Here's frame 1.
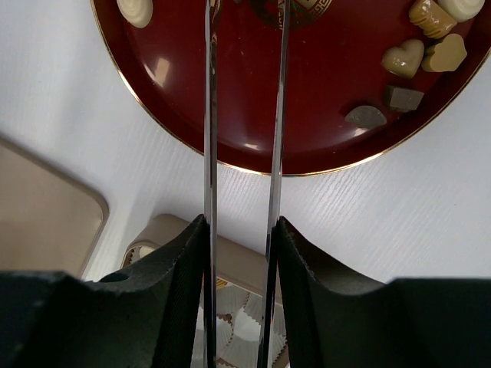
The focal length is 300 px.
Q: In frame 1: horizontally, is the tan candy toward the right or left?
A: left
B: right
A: B
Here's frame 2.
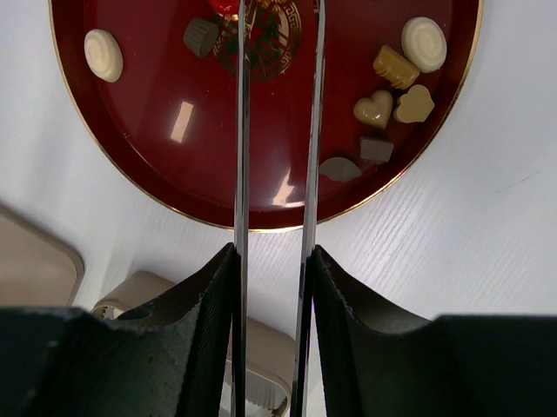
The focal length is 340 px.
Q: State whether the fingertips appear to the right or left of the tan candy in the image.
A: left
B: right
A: A
